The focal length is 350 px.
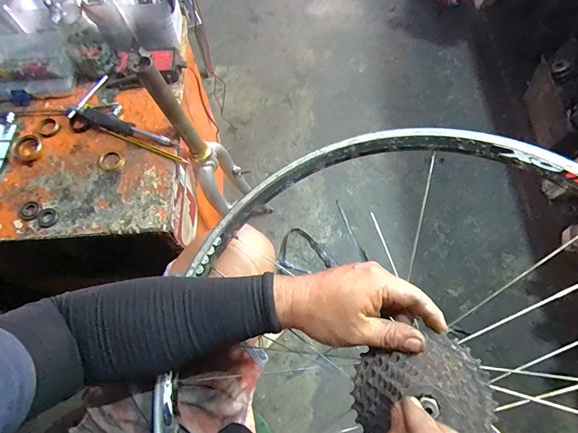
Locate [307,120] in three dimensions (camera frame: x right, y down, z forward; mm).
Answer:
(63, -326, 1200)

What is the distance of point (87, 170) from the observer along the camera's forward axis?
56.5 cm

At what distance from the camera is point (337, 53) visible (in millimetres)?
1281

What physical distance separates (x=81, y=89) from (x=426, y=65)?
44.03 inches

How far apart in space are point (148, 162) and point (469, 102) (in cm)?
109.0

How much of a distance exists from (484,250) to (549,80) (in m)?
0.50

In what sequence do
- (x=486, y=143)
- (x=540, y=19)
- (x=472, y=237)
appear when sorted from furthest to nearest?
(x=540, y=19), (x=472, y=237), (x=486, y=143)

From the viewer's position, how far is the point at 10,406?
26.4 cm

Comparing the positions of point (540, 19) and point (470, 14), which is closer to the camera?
point (540, 19)

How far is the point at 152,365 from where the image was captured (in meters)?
0.36

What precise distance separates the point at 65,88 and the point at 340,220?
730 mm

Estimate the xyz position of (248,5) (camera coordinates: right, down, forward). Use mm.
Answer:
(-158, -816, 1366)

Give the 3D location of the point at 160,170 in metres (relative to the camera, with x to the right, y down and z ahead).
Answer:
(-0.207, -0.074, 0.573)

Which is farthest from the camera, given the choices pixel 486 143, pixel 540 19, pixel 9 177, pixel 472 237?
pixel 540 19

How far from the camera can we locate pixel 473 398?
0.31m

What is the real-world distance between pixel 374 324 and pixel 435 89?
44.57 inches

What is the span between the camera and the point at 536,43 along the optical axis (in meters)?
1.20

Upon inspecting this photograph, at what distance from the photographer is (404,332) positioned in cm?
32.1

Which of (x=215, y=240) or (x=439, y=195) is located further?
(x=439, y=195)

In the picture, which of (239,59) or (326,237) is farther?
(239,59)

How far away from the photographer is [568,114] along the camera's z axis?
914mm

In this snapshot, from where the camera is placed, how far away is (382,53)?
1.28m

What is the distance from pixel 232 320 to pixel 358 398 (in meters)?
0.14
